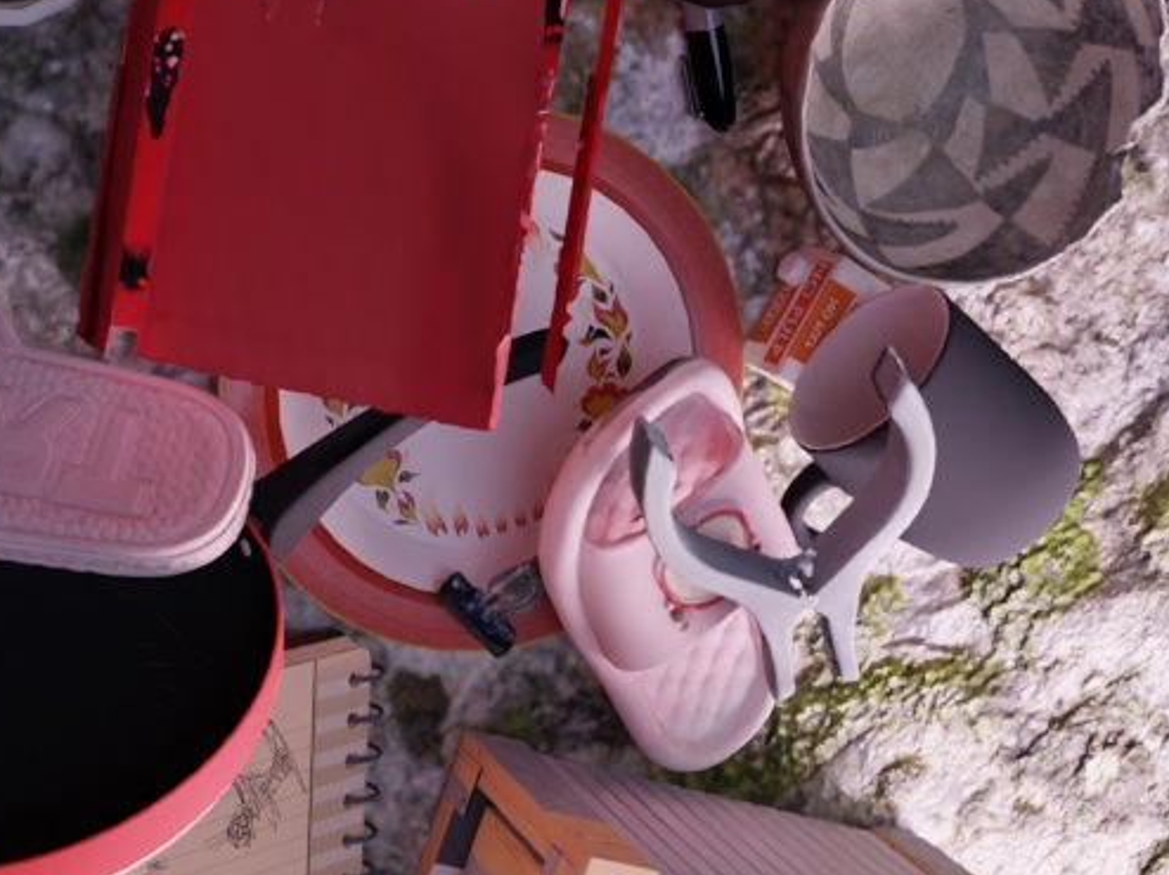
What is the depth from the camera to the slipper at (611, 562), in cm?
90.1
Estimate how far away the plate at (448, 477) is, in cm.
90.1
